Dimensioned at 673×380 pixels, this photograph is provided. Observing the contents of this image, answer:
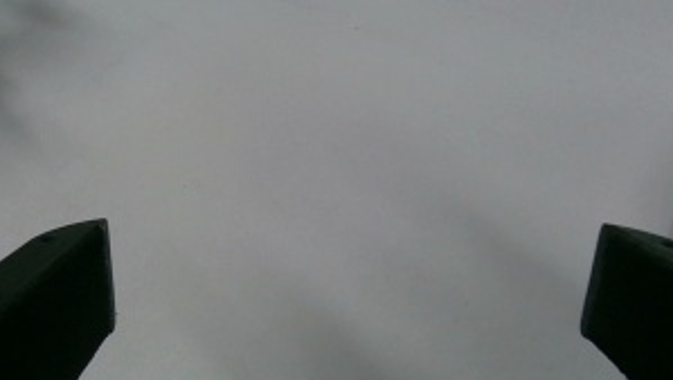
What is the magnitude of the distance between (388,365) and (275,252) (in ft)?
0.206

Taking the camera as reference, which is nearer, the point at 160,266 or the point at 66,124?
the point at 160,266

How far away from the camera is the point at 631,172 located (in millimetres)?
192

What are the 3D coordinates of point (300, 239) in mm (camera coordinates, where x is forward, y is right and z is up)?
(200, -15, -20)

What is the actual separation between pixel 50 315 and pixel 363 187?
15.4 centimetres

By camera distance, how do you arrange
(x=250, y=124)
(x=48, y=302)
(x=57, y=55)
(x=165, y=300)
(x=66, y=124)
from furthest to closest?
(x=57, y=55) → (x=66, y=124) → (x=250, y=124) → (x=165, y=300) → (x=48, y=302)

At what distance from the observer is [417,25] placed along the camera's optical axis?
0.262 m

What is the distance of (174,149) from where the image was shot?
24.2 cm

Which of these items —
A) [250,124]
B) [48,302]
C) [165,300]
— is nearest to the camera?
[48,302]

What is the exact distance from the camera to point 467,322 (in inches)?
6.72

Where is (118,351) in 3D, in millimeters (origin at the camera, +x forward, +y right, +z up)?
(185, -86, -64)

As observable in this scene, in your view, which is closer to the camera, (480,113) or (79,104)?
(480,113)

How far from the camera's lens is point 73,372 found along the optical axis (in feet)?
0.238

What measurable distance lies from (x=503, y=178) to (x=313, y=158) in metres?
0.080

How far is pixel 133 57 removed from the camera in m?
0.294

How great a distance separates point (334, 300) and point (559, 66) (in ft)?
0.482

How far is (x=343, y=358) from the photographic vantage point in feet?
0.559

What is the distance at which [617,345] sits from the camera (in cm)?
8.9

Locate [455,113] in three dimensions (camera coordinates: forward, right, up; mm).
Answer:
(224, 53, 34)

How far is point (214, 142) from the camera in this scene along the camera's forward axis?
240 millimetres

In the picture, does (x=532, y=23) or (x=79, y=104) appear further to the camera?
(x=79, y=104)

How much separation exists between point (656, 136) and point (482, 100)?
0.219 ft

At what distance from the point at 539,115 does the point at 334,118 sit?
0.089m
